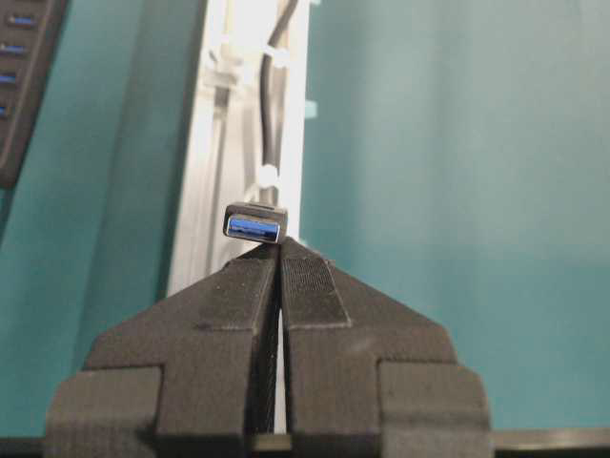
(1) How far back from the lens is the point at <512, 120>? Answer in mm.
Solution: Depth: 374 mm.
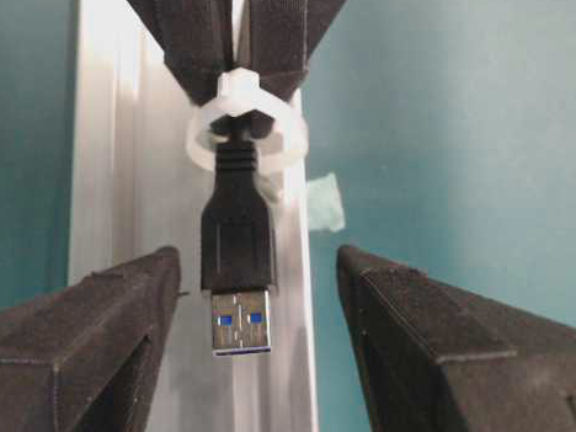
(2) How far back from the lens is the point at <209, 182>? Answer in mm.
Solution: Depth: 206 mm.
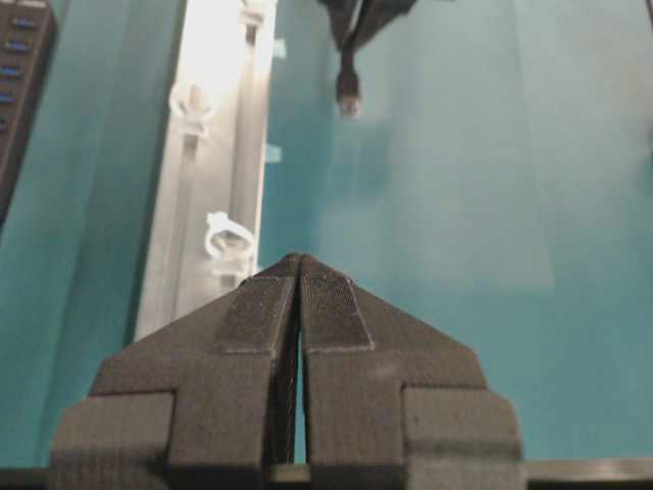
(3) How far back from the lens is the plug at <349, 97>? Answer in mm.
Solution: Depth: 449 mm.
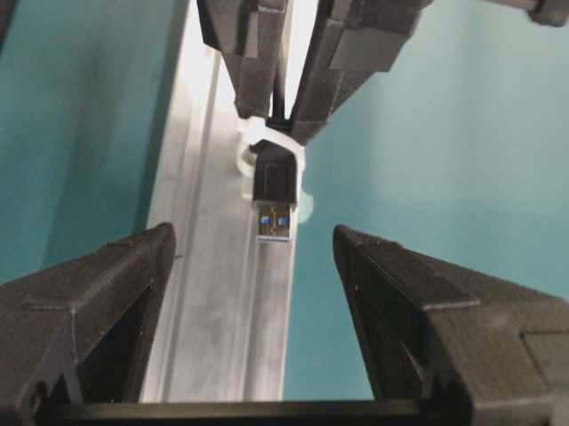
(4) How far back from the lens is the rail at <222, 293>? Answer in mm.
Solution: Depth: 220 mm.
